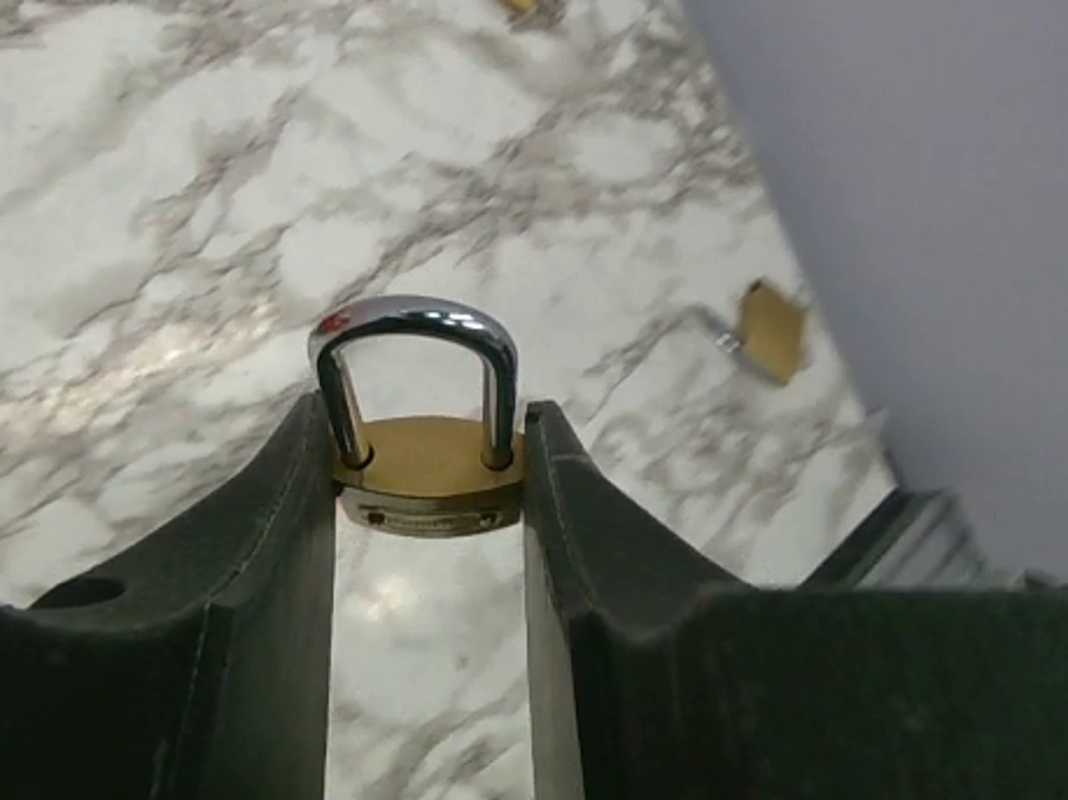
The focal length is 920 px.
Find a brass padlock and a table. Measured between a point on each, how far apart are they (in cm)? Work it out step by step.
Brass padlock: pixel (423, 460), depth: about 11.4 cm
Table: pixel (262, 85), depth: about 49.4 cm
Offset across the image: about 17.7 cm
Depth offset = 49.4 - 11.4 = 38.0 cm
Straight-line distance = sqrt(offset across the image^2 + depth offset^2) = sqrt(17.7^2 + 38.0^2) = 41.9 cm
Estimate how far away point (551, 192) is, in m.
0.596
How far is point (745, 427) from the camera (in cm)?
64.6
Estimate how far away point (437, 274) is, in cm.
53.0
